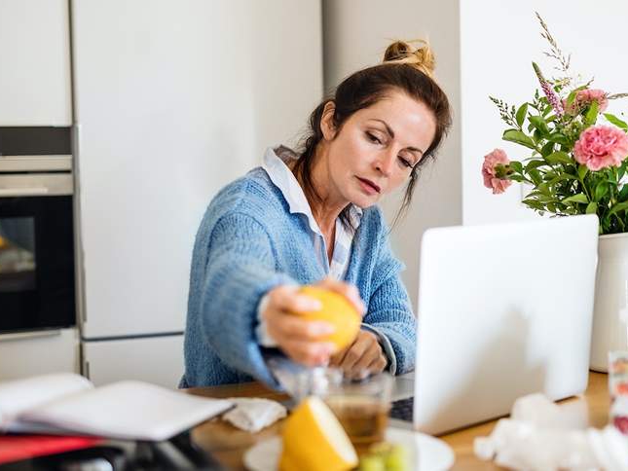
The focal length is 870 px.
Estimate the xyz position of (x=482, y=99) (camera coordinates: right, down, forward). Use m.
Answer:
(0.42, -0.34, 2.16)

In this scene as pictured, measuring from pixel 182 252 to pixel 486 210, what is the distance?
832 mm

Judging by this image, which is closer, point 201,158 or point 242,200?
point 242,200

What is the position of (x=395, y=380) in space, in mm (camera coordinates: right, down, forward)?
(122, 215, 1298)

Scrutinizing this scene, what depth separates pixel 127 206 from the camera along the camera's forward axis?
2.35 metres

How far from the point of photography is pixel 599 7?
2389 millimetres

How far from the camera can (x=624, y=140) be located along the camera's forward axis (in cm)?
120

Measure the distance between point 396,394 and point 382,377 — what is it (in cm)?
32

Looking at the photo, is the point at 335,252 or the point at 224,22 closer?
the point at 335,252

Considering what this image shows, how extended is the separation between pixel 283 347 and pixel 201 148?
5.28 feet

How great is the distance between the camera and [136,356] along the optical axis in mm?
2372

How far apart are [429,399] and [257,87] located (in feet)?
5.54

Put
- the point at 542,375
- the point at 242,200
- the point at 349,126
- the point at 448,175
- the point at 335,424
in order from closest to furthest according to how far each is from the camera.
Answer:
the point at 335,424 → the point at 542,375 → the point at 242,200 → the point at 349,126 → the point at 448,175

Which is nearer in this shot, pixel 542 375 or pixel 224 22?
pixel 542 375

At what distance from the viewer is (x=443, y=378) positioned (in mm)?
952

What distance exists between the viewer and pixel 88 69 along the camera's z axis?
7.57 ft

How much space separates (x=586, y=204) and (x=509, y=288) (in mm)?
381

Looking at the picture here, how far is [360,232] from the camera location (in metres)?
1.77

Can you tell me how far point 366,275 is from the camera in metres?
1.72

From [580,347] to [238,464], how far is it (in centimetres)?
53

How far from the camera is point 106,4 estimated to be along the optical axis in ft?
7.59

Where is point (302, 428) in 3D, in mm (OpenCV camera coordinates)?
(-10, 170, 770)

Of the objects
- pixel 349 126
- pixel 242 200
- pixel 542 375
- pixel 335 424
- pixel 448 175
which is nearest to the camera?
pixel 335 424
